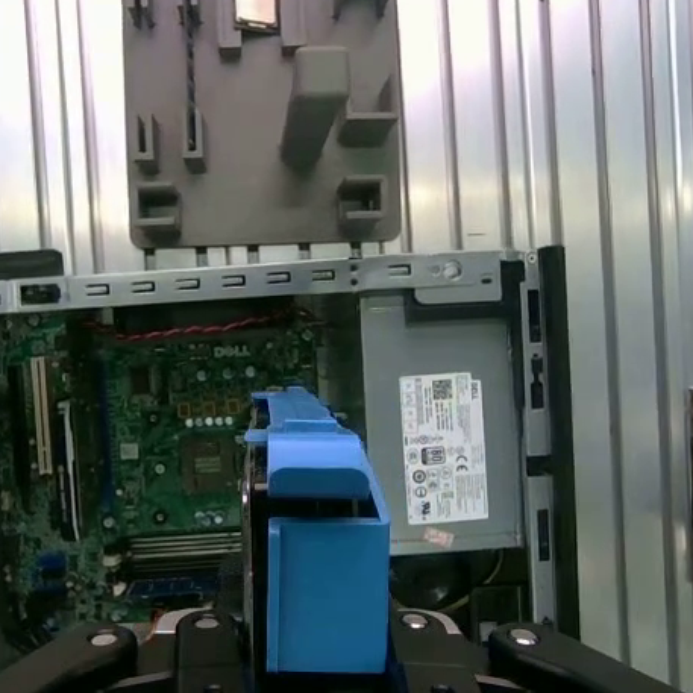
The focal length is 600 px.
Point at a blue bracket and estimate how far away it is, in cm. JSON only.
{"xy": [326, 560], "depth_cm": 10.4}
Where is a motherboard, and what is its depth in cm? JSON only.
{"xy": [120, 428], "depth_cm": 45.2}
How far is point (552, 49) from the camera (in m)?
0.47
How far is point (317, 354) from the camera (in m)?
0.45
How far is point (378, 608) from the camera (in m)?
0.10
